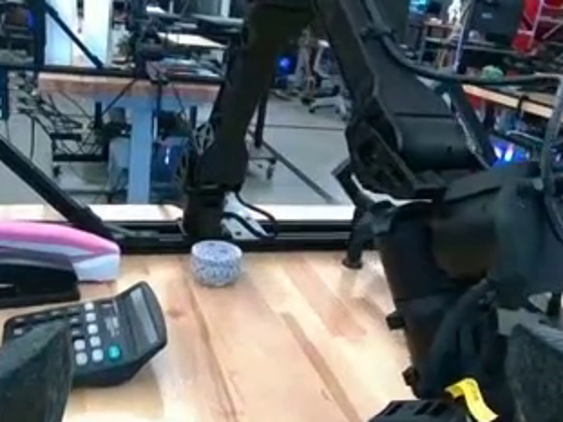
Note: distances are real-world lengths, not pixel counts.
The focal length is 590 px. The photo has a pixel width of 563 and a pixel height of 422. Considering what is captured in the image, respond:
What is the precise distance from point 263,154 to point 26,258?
129.79 inches

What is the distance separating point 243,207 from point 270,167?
2.857m

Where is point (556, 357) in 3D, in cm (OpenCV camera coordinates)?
(4.3, 2.3, 9.4)

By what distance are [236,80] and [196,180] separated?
150 millimetres

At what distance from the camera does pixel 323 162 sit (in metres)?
3.864

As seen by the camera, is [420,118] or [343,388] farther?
[343,388]

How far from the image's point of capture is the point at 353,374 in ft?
1.908

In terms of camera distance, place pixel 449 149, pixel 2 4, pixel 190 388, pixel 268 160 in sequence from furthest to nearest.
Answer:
pixel 268 160 → pixel 2 4 → pixel 190 388 → pixel 449 149

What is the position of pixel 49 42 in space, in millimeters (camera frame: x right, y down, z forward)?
(-892, -646, 2253)

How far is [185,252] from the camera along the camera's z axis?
0.788m

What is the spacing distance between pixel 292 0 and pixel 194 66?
6.431 ft

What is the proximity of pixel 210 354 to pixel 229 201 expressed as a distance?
1.066 feet

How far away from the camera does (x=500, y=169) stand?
37.0 centimetres

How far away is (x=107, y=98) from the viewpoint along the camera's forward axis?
2.297 m

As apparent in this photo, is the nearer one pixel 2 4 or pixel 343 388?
pixel 343 388

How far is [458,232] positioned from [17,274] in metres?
0.463

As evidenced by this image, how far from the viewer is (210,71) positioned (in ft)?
8.046

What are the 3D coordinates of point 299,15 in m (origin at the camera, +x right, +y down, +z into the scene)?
(0.017, -0.192, 0.595)

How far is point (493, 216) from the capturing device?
1.154ft

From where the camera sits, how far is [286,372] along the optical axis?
56.9 cm

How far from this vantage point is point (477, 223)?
1.182 ft

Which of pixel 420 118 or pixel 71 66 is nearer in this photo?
pixel 420 118

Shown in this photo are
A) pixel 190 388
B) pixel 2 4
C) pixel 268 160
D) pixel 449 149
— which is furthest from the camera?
pixel 268 160
